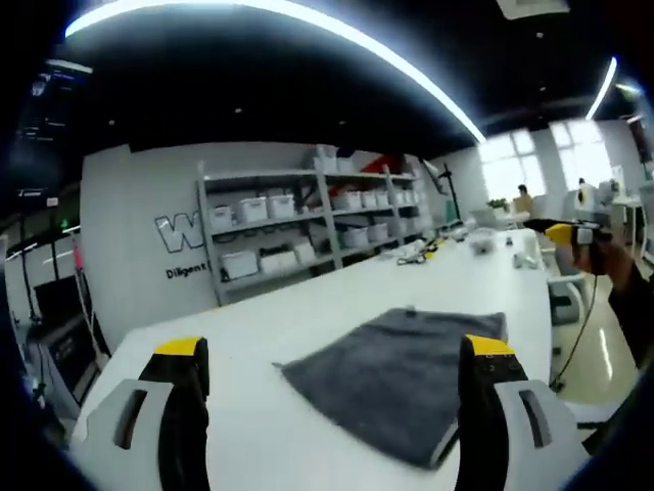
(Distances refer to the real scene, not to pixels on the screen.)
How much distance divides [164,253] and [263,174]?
1.53 metres

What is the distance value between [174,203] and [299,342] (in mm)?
2599

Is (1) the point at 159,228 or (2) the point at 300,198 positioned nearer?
(1) the point at 159,228

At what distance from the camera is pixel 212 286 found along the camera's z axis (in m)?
2.38

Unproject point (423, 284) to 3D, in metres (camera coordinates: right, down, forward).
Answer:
(0.341, 0.148, 0.738)

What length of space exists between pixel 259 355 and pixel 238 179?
220.3 cm

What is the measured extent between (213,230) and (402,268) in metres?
1.80

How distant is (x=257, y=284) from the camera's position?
2680 mm

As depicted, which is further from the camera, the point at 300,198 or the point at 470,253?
the point at 300,198

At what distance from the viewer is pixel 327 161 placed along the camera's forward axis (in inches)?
116.34

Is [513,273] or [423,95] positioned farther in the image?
[423,95]

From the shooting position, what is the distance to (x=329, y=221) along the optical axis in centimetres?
278.8

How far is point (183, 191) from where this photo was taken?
2232mm

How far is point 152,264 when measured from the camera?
1.91 metres

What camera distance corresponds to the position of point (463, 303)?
0.50m

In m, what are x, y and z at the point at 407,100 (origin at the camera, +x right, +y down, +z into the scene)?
(1.242, -2.331, 2.807)

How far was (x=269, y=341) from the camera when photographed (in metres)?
0.54
